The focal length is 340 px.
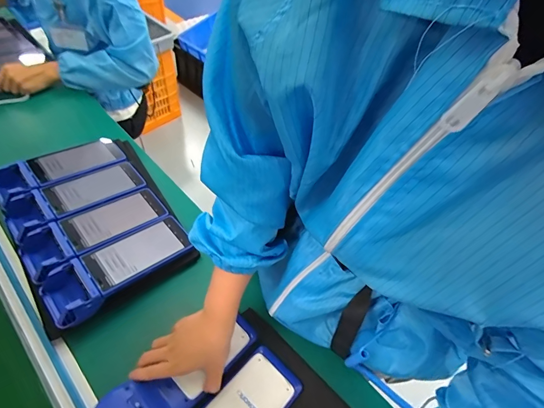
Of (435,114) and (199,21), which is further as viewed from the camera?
(199,21)

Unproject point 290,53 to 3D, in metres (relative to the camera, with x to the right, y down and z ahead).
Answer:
(0.010, -0.084, 0.191)

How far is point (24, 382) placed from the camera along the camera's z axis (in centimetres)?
81.8

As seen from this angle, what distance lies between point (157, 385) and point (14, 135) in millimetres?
721

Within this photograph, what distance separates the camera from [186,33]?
174.3cm

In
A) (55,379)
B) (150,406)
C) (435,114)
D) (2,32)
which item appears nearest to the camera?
(435,114)

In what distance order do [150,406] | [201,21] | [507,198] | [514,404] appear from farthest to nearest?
[201,21], [150,406], [514,404], [507,198]

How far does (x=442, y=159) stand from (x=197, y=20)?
201.6 cm

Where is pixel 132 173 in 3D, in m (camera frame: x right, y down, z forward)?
(-0.274, -0.060, 0.655)

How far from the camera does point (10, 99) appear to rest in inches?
30.80

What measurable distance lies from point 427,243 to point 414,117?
3.56 inches

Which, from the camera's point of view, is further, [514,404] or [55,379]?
[55,379]

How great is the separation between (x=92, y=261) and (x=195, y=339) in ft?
0.72

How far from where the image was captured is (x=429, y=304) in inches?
9.10

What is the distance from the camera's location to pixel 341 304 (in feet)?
1.31

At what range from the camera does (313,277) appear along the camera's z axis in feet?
1.34

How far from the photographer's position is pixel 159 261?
532 mm

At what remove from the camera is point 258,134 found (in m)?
0.33

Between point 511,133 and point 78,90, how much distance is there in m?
0.93

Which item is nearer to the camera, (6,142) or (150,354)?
(150,354)

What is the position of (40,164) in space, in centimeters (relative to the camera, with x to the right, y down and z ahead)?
(-42.7, -7.2, 60.9)

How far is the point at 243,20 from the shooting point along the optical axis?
206 mm

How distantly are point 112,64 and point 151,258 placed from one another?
52.4 centimetres
